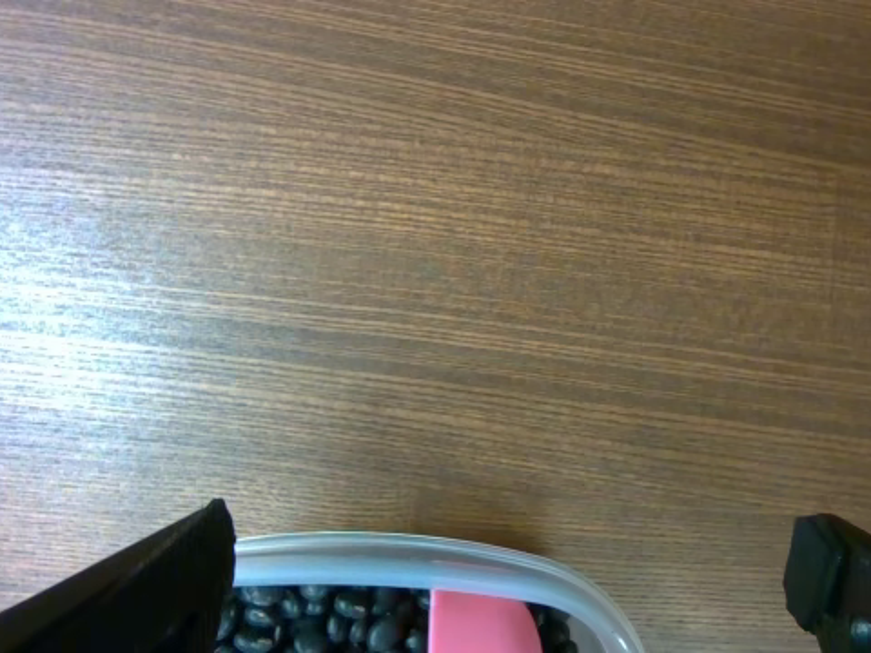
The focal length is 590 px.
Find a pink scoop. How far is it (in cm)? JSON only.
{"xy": [479, 624], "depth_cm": 17.2}
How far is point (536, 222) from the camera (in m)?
0.248
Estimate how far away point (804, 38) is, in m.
0.261
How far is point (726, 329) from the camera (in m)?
0.250
